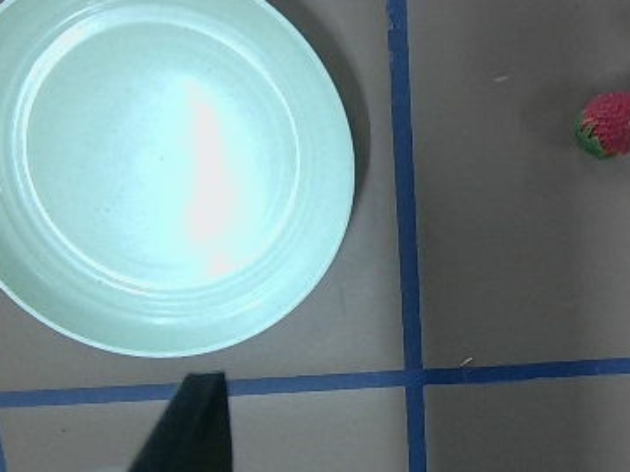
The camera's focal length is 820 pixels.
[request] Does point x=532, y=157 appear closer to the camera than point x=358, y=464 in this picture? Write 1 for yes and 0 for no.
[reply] 1
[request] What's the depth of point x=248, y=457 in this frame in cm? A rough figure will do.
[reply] 49 cm.
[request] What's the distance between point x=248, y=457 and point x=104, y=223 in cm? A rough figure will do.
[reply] 16 cm.
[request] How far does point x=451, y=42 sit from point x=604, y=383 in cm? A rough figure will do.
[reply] 21 cm.
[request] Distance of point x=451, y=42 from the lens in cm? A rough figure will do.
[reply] 40 cm.
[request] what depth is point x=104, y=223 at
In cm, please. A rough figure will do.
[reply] 44 cm.
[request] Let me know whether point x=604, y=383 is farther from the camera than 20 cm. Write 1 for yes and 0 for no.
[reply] 1
